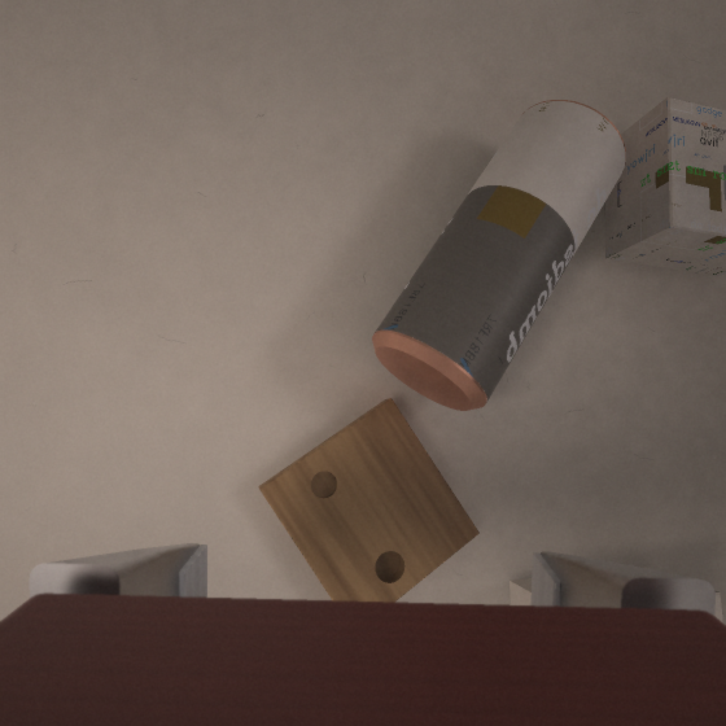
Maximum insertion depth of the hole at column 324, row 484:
0.3 centimeters
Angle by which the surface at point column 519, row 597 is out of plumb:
0°
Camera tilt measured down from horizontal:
76°
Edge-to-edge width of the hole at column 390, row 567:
1.3 centimeters
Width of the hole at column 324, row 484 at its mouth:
1.1 centimeters
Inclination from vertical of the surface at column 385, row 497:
90°
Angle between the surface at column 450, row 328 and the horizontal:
15°
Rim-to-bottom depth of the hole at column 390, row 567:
0.8 centimeters
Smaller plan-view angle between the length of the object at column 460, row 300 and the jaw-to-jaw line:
58°
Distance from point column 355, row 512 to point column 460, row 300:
9.6 centimeters
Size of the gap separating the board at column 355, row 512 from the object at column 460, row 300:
1.0 centimeters
